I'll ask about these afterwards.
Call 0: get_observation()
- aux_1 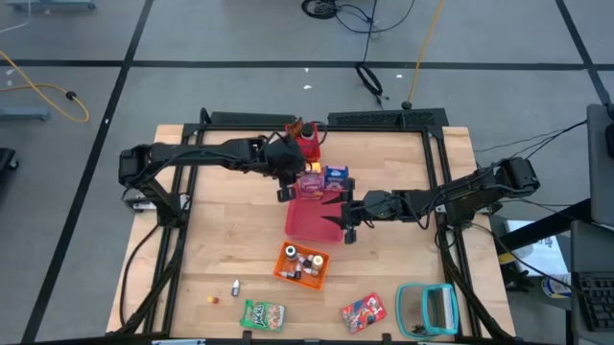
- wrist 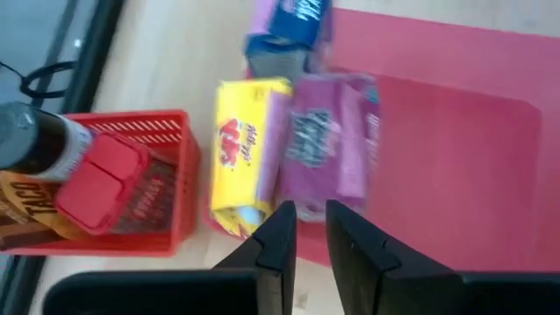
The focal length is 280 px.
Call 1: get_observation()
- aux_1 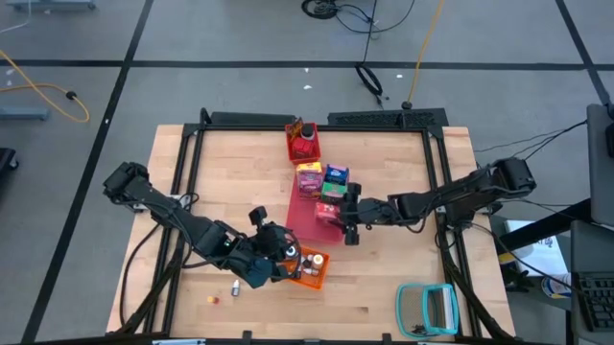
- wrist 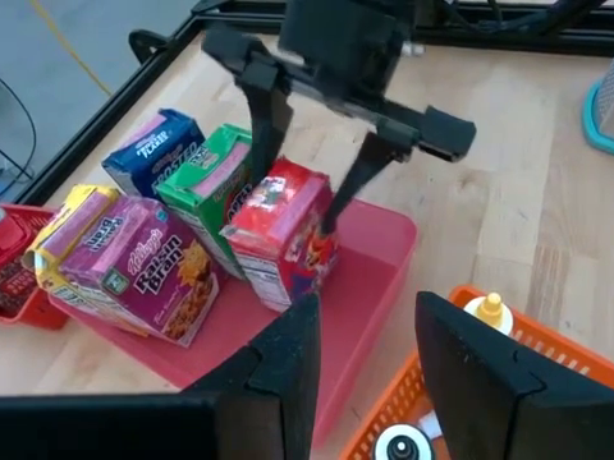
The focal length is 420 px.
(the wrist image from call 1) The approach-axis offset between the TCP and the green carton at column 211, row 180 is 19.5 centimetres.
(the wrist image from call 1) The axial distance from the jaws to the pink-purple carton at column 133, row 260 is 15.9 centimetres.
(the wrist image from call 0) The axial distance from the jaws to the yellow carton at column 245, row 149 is 2.7 centimetres.
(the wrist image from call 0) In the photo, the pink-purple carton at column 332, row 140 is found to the right of the gripper.
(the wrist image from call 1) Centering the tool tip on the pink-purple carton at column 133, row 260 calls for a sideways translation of 14.1 centimetres left.
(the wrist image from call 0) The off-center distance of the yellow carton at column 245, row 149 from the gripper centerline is 2.7 centimetres left.
